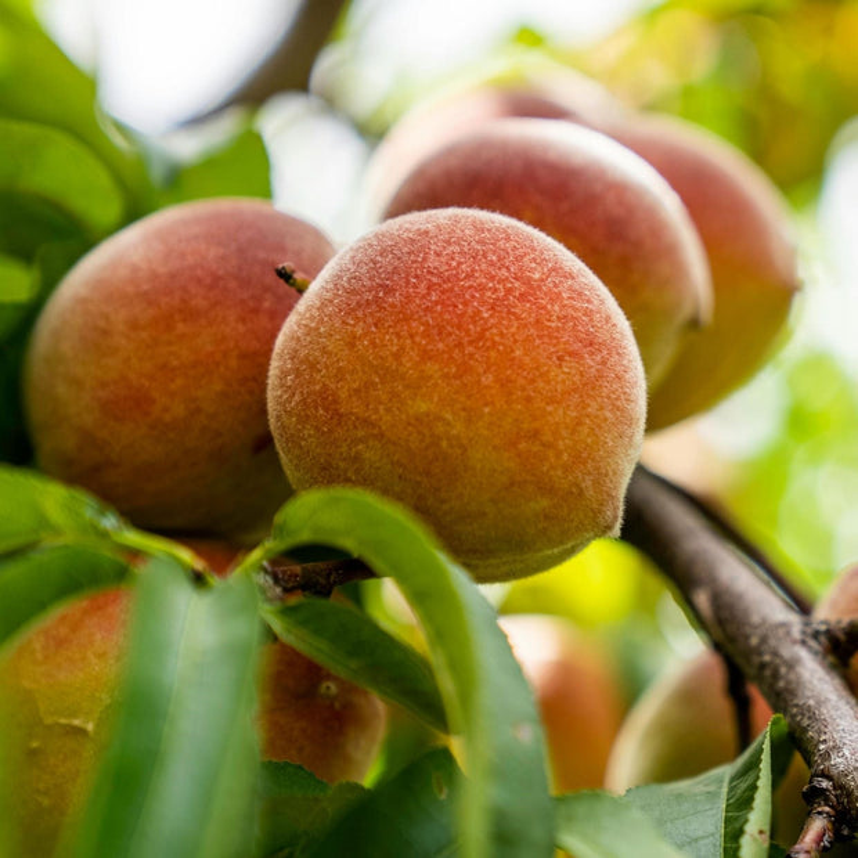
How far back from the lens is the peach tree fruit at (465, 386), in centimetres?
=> Approximately 31.7 centimetres
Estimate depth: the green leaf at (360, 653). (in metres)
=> Approximately 0.325 metres
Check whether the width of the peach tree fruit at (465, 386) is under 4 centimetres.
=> No
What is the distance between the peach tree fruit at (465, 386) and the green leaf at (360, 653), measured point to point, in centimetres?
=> Approximately 5.3 centimetres
